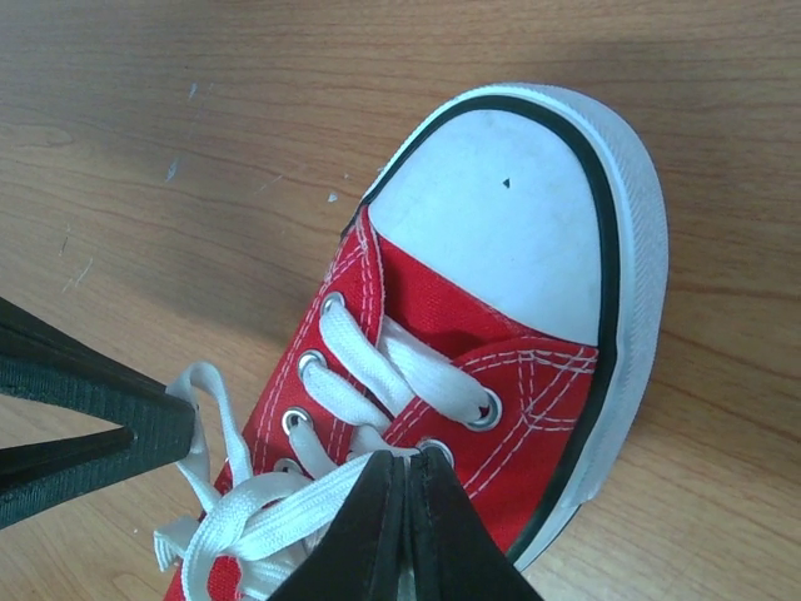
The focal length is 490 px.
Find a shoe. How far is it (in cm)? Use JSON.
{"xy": [479, 326], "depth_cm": 11.0}
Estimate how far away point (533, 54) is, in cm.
15.1
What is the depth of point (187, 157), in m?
0.231
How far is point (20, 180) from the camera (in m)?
0.312
